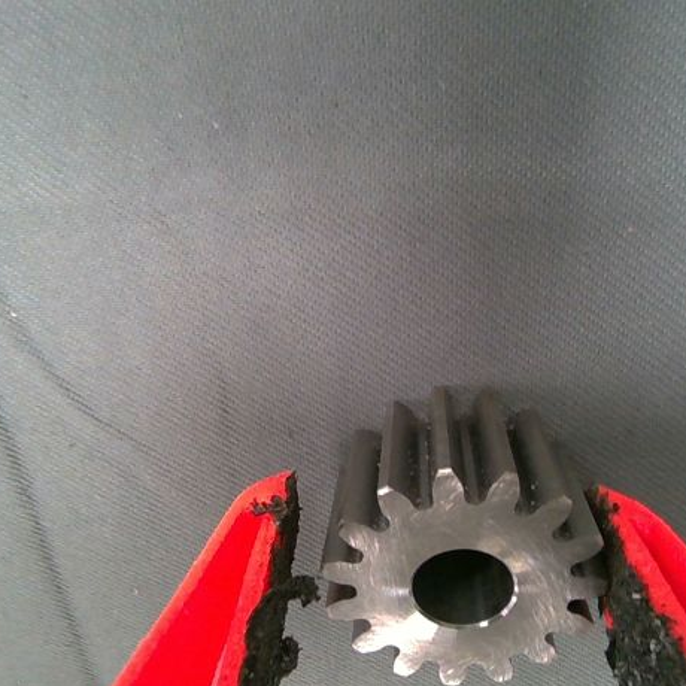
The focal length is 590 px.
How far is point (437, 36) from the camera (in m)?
0.082
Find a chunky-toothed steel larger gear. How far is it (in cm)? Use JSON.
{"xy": [466, 537], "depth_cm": 7.8}
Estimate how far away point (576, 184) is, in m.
0.089
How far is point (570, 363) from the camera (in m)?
0.101
